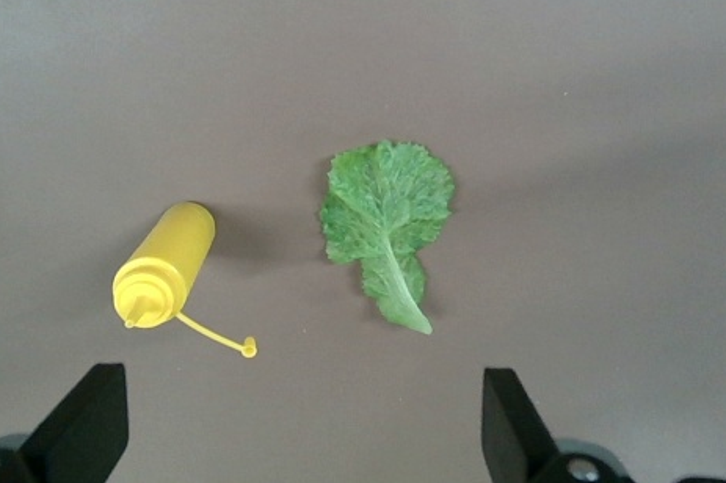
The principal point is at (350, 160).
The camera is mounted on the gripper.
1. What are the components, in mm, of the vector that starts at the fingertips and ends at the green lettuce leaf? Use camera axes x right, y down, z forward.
(42, -19, 355)
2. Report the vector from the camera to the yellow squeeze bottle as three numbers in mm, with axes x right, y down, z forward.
(-124, 78, 381)
